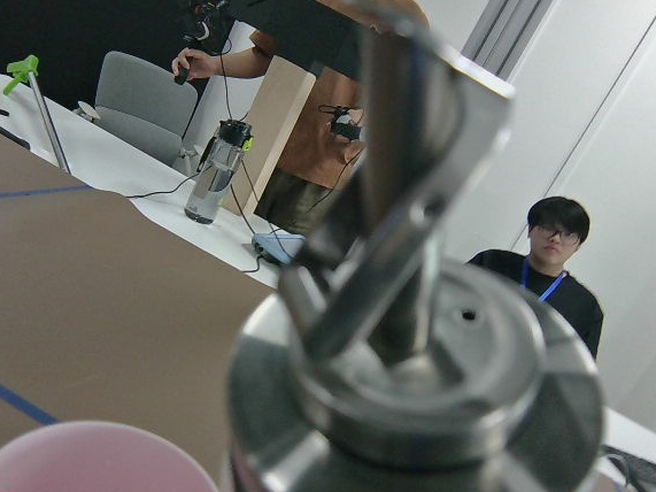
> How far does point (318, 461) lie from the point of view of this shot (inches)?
5.2 inches
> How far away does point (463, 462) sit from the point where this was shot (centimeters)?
12.7 centimeters
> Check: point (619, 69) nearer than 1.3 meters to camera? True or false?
false
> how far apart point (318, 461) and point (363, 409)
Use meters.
0.018 meters
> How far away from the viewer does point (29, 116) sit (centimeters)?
125.0 centimeters
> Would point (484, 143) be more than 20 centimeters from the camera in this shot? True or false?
false
